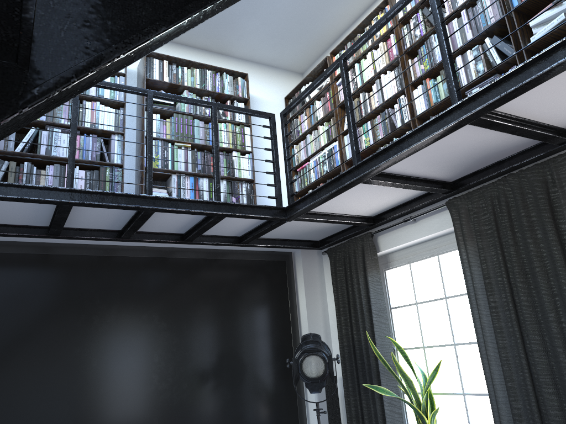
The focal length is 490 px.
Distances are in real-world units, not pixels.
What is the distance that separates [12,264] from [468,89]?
356 centimetres

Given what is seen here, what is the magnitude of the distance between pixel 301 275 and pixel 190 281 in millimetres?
1124

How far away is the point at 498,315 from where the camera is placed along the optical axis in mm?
3058

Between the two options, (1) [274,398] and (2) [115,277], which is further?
(1) [274,398]

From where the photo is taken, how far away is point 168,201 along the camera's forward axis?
3.41m

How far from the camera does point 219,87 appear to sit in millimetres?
4748

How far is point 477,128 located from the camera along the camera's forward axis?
8.84 ft

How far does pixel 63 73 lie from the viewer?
0.46 m

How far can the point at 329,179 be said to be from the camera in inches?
185

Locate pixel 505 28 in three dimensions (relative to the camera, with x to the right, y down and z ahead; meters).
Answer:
(1.43, -1.05, 3.14)

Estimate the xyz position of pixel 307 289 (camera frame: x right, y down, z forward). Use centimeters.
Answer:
(24, 95, 480)

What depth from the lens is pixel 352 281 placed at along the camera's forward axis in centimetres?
440

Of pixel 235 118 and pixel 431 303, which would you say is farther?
pixel 235 118

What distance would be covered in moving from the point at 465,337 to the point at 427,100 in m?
1.75

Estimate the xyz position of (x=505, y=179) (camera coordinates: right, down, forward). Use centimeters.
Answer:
(142, -8, 312)

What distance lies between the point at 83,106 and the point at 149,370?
87.3 inches

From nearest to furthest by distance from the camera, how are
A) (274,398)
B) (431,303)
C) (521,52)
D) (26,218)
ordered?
1. (521,52)
2. (26,218)
3. (431,303)
4. (274,398)

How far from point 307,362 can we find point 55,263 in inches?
83.8

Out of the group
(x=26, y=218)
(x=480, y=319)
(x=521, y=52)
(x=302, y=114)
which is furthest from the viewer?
(x=302, y=114)

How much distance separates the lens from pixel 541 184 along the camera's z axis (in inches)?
114

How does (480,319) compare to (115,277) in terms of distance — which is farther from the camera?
(115,277)

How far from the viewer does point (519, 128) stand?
102 inches

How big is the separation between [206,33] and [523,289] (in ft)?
12.0
